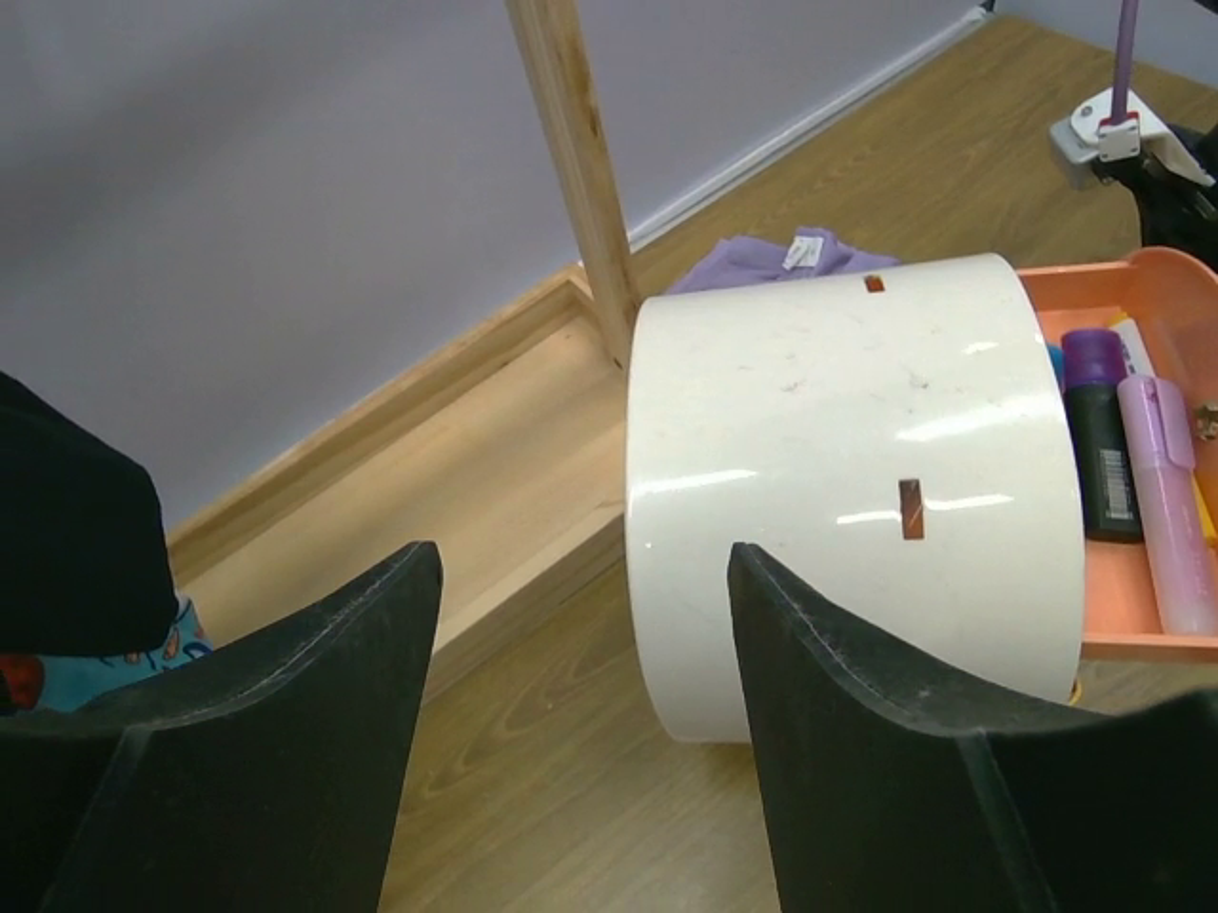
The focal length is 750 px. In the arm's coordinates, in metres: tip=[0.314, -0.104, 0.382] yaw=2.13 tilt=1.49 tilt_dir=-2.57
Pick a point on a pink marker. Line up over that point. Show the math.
Pink marker: pixel (1156, 428)
Where the gripper would land: (729, 842)
Offset right in the picture ≈ 0.205 m
Offset up in the picture ≈ 0.118 m
Picture right, in the arm's axes = (cos(yaw), sin(yaw)) = (cos(2.13), sin(2.13)) = (-0.531, 0.848)
Picture up, in the arm's axes = (-sin(yaw), cos(yaw)) = (-0.848, -0.531)
Move = offset right * picture right + offset up * picture up = 0.205 * (-0.531, 0.848) + 0.118 * (-0.848, -0.531) = (-0.209, 0.111) m
Target = tip + move = (0.314, -0.104) + (-0.209, 0.111) = (0.105, 0.007) m
Distance to move = sqrt((-0.209)^2 + 0.111^2) = 0.237 m
Lined up already (within 0.02 m)? 0.237 >= 0.02, so no
